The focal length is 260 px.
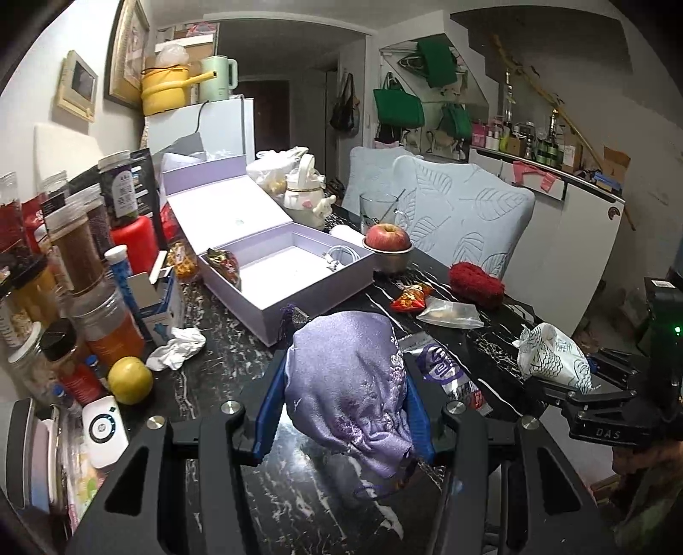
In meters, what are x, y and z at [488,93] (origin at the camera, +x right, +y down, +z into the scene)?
(1.143, -1.502, 1.345)

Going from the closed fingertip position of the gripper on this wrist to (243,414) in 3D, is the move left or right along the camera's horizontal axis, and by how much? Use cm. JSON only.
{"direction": "left", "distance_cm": 3.1}

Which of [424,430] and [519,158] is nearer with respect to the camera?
[424,430]

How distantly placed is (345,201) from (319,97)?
101.60 inches

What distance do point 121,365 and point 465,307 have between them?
1.459 ft

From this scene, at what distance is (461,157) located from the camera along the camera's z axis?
2249 mm

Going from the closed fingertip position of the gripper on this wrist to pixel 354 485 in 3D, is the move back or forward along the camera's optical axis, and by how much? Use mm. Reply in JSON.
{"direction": "forward", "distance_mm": 48}

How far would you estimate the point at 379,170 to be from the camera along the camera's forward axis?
1.015m

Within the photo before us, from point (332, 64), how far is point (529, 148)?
90.96 inches

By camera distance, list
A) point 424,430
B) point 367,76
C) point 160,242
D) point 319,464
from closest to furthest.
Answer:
point 424,430, point 319,464, point 160,242, point 367,76

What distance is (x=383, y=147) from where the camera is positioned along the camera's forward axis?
1.891 meters

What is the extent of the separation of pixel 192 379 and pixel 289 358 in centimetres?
23.8

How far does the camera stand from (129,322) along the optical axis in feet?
0.820

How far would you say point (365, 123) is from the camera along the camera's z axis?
1.835 meters

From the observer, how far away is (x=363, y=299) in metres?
0.411

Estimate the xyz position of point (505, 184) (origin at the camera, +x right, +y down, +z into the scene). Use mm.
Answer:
(401, -253, 508)

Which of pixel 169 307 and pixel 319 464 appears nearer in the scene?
pixel 319 464

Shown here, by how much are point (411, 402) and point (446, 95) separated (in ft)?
9.611

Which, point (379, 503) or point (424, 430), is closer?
point (424, 430)

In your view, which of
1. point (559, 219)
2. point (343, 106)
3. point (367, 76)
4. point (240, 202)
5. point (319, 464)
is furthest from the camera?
point (343, 106)

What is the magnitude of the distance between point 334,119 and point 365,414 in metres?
2.592

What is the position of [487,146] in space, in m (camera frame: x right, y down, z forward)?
(1.025, -0.991, 1.420)

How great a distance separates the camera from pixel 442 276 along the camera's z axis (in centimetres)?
48.1

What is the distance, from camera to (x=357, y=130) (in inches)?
79.87

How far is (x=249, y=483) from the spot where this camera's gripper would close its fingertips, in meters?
0.162

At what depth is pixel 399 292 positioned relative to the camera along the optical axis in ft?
1.405

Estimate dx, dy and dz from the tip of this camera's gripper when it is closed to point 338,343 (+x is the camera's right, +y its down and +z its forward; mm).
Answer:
(0, -13, -29)
